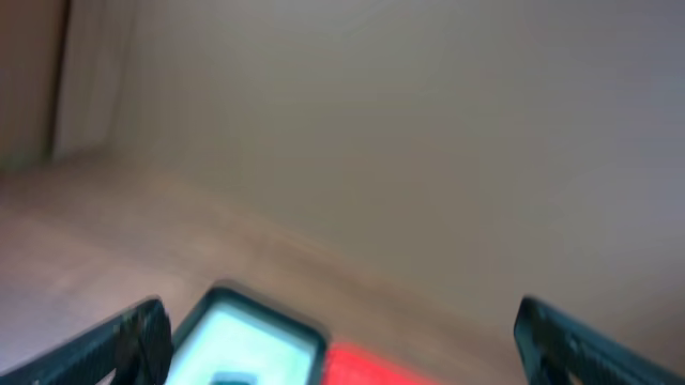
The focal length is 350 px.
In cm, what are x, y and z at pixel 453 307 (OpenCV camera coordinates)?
(24.6, 25.5, 77.4)

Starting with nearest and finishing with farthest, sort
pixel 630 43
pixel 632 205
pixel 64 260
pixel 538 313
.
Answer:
pixel 538 313 < pixel 64 260 < pixel 630 43 < pixel 632 205

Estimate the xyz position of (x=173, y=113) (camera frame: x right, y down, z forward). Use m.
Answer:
(-0.347, -0.163, 0.708)

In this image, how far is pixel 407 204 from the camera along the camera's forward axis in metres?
0.71

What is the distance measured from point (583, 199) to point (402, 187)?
34.2 centimetres

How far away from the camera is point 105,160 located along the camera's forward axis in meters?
0.72

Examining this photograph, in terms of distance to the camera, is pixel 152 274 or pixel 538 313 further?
pixel 152 274

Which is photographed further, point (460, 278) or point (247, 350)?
point (460, 278)

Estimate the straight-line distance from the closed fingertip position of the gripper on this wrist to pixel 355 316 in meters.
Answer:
0.58

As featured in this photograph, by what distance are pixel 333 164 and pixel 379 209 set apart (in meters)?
0.13

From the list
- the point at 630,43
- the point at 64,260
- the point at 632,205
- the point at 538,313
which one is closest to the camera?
the point at 538,313

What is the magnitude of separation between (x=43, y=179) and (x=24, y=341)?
1.112ft

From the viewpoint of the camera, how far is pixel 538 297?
74.0 centimetres

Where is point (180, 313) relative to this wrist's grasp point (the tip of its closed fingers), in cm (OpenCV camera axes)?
(-22.6, 13.4, 38.6)

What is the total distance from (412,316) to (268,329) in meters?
0.33

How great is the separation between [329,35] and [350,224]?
1.210 ft

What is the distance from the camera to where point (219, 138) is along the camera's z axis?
712 millimetres

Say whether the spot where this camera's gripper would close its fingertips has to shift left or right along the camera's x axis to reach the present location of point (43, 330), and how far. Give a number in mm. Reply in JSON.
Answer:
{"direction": "left", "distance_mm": 334}

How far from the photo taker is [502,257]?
0.72 metres

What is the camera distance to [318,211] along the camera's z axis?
73.8cm

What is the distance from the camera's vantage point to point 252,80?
0.66m

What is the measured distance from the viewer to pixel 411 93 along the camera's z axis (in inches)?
24.85

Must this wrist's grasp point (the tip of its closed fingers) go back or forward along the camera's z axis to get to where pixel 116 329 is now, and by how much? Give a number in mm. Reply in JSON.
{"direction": "back", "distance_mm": 21}

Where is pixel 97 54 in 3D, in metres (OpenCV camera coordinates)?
(-0.461, -0.263, 0.645)

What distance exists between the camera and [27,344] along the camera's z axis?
36.6 cm

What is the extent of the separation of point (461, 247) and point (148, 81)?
722 millimetres

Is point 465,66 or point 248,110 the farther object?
point 248,110
